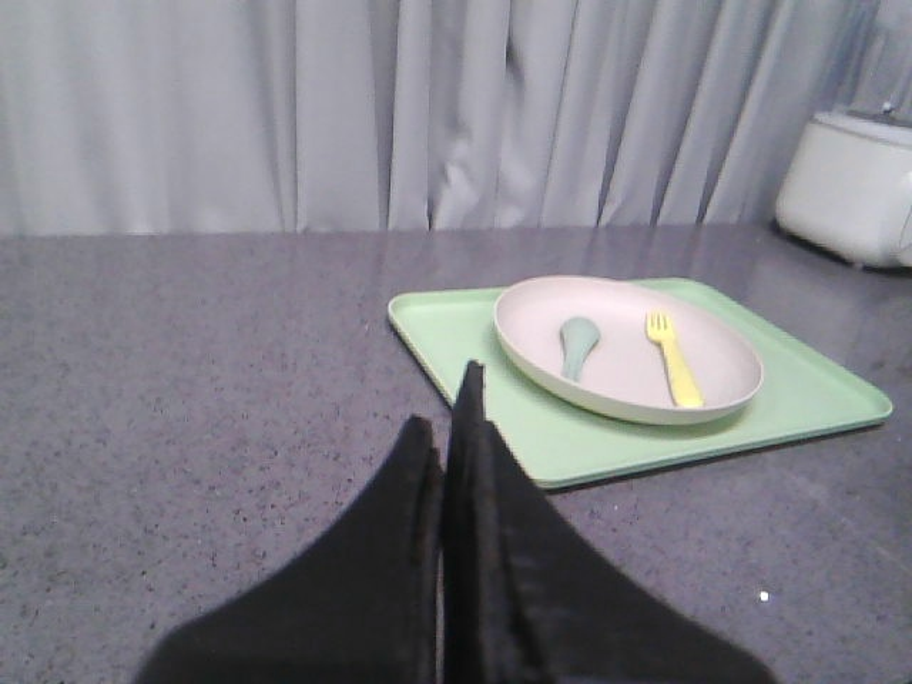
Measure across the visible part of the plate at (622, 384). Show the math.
True size ≈ 21.5 cm
Edge pixels: (494, 313), (756, 390)
Size in the image = √((756 - 494)² + (390 - 313)²) = 273 px
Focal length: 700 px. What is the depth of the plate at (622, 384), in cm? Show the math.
Distance = focal length × true size / size in the image = 700 × 21.5 / 273 = 55.1 cm
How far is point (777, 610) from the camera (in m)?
0.38
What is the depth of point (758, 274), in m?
0.88
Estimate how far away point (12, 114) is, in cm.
64.0
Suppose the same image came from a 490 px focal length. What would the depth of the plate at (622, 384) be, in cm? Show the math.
Distance = focal length × true size / size in the image = 490 × 21.5 / 273 = 38.6 cm
